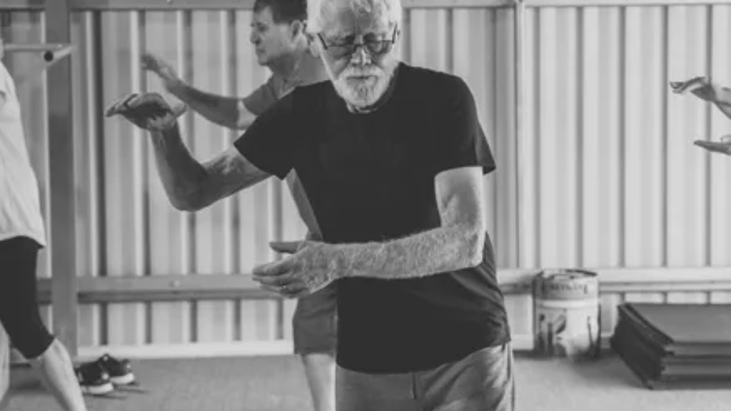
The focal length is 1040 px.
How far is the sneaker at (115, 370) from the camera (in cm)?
475.8
